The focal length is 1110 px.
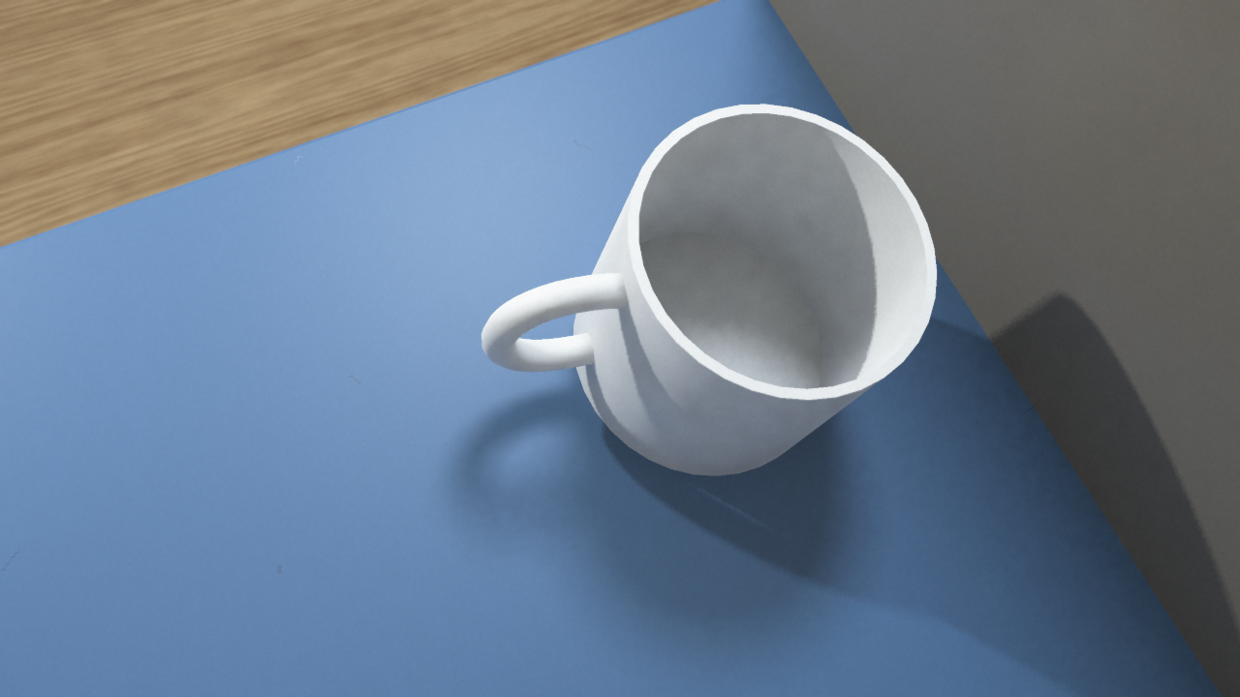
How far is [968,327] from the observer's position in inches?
15.98

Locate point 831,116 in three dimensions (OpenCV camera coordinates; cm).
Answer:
(8.2, -8.9, 42.6)

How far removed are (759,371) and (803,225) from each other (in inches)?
2.02

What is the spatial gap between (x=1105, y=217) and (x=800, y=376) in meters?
0.11

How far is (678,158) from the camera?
1.069 ft

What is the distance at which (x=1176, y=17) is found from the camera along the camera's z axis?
29.0 centimetres

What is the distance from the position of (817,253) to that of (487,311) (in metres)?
0.11

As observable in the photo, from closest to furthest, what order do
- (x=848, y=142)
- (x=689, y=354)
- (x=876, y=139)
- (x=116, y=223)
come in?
(x=689, y=354), (x=848, y=142), (x=116, y=223), (x=876, y=139)

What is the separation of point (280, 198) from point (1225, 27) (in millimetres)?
280

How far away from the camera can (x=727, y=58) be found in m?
0.42

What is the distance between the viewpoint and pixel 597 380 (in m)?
0.35

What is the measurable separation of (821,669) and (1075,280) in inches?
5.87

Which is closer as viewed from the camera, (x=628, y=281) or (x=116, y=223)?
(x=628, y=281)

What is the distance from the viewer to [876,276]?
34.4 centimetres

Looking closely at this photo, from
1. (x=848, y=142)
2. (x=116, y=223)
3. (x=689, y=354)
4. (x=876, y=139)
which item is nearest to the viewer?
(x=689, y=354)

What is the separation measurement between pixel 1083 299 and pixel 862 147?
9.7 cm

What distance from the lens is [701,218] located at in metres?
0.38

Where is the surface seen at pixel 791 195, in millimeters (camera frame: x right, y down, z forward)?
(55, -49, 357)

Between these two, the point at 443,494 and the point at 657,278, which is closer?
the point at 443,494

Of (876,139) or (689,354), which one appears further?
(876,139)

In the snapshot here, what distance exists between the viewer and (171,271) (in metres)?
0.35

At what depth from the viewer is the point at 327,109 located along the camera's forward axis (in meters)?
1.17

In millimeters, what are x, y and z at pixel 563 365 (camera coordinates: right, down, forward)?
(-18, 5, 343)
